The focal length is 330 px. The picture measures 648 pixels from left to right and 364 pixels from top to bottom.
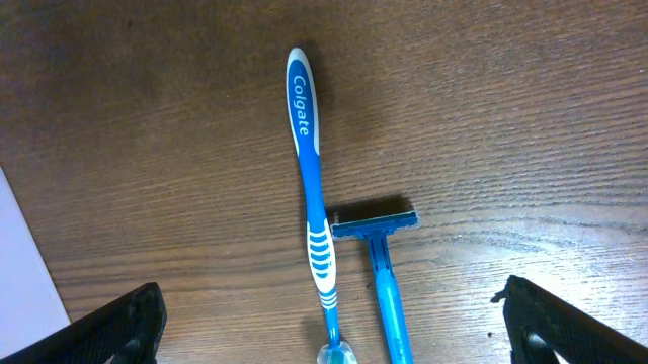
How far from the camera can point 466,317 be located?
0.170 meters

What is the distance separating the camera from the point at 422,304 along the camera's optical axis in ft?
0.565

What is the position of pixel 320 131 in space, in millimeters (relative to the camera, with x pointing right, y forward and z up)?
(0, 159, 24)

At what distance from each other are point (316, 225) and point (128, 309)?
0.093 metres

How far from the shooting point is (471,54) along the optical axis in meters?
0.141

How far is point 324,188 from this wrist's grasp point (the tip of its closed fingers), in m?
0.077

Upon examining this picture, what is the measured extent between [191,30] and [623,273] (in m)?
0.235

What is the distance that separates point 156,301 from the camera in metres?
0.085

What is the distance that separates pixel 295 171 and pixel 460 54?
9.2cm

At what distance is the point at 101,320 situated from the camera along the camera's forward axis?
0.070 m

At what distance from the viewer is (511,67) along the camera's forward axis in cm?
14.0

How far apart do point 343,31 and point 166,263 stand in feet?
0.521

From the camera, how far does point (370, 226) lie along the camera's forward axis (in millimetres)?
155

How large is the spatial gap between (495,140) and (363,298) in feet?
0.340

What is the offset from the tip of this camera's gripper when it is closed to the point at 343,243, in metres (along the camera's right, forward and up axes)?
(0.012, 0.076, 0.002)

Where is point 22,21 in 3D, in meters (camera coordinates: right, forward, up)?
(-0.155, 0.169, 0.082)

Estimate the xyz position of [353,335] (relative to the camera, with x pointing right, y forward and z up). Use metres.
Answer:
(0.018, 0.183, -0.086)

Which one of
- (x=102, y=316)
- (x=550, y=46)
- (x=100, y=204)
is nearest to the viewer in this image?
(x=102, y=316)

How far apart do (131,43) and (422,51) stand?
0.141 meters

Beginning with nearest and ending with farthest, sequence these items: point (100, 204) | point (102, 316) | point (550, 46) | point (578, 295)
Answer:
point (102, 316), point (550, 46), point (578, 295), point (100, 204)

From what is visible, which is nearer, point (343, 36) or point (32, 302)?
point (343, 36)

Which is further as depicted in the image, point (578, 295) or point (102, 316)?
point (578, 295)

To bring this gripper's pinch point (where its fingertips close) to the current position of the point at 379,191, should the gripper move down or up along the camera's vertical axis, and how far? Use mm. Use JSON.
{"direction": "up", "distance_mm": 30}

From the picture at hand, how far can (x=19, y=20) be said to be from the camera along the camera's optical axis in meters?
0.169

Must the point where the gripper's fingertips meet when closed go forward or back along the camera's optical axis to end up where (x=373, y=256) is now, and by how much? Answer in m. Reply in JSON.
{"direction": "forward", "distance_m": 0.061}

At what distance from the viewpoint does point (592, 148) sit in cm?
14.3

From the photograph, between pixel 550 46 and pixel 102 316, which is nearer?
pixel 102 316
